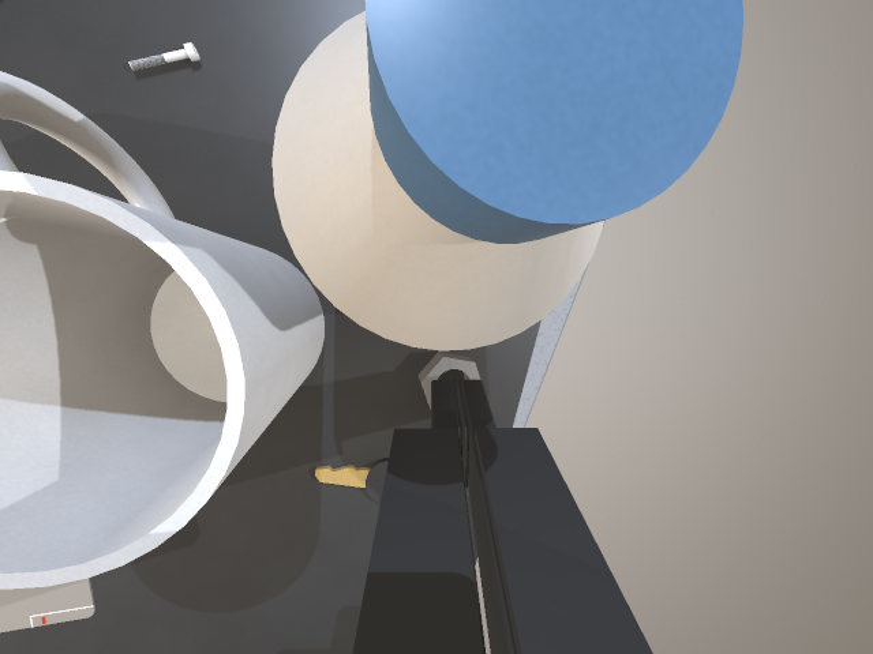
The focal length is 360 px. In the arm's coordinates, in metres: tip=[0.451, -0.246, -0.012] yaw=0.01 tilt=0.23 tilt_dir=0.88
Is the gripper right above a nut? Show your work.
Nut: at (444, 364)
Going straight down, the gripper lands at: (448, 391)
Offset right in the image ~ -0.005 m
Offset up in the image ~ 0.017 m
Image right, in the arm's axes = (cos(yaw), sin(yaw)) = (cos(0.01), sin(0.01)) = (1.000, 0.010)
Image up, in the arm's axes = (-sin(yaw), cos(yaw)) = (-0.010, 1.000)
Move = offset right * image right + offset up * image up = -0.005 * (1.000, 0.010) + 0.017 * (-0.010, 1.000) = (-0.005, 0.017) m
Target = tip + move = (0.451, -0.246) + (-0.005, 0.017) = (0.446, -0.229) m
Length of the move = sqrt((-0.005)**2 + 0.017**2) = 0.018 m
Lined up (within 0.02 m)? 0.018 < 0.02, so yes
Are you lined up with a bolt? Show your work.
Bolt: at (167, 57)
Going straight down, the gripper lands at: (448, 391)
Offset right in the image ~ -0.113 m
Offset up in the image ~ 0.138 m
Image right, in the arm's axes = (cos(yaw), sin(yaw)) = (cos(0.01), sin(0.01)) = (1.000, 0.010)
Image up, in the arm's axes = (-sin(yaw), cos(yaw)) = (-0.010, 1.000)
Move = offset right * image right + offset up * image up = -0.113 * (1.000, 0.010) + 0.138 * (-0.010, 1.000) = (-0.114, 0.137) m
Target = tip + move = (0.451, -0.246) + (-0.114, 0.137) = (0.337, -0.109) m
Length of the move = sqrt((-0.114)**2 + 0.137**2) = 0.178 m
Lined up (within 0.02 m)? 0.178 >= 0.02, so no
